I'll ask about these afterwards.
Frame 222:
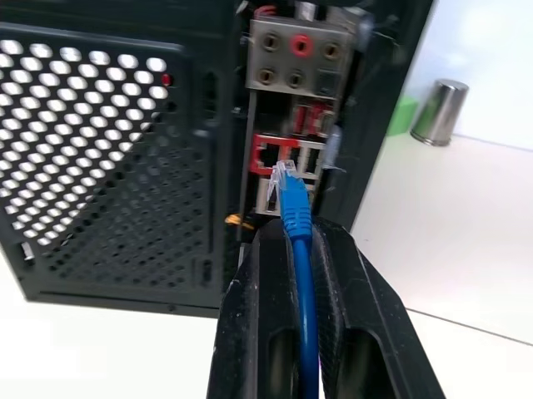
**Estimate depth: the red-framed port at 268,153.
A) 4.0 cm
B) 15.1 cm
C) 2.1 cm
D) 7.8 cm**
B) 15.1 cm

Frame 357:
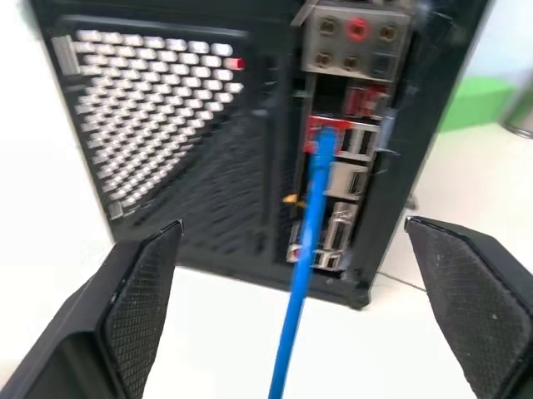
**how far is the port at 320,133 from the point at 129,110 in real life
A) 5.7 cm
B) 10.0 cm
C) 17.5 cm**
B) 10.0 cm

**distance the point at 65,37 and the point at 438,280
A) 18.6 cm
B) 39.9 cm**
A) 18.6 cm

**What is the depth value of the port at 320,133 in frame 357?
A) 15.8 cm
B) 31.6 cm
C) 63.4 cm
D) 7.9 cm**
A) 15.8 cm

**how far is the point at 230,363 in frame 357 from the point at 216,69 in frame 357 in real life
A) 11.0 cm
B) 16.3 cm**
B) 16.3 cm

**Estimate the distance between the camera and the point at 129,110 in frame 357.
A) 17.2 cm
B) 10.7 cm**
A) 17.2 cm

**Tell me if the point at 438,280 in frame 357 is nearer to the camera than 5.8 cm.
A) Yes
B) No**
B) No

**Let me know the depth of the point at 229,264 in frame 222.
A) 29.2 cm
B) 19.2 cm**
B) 19.2 cm

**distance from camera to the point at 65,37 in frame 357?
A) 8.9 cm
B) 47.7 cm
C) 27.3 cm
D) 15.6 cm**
D) 15.6 cm

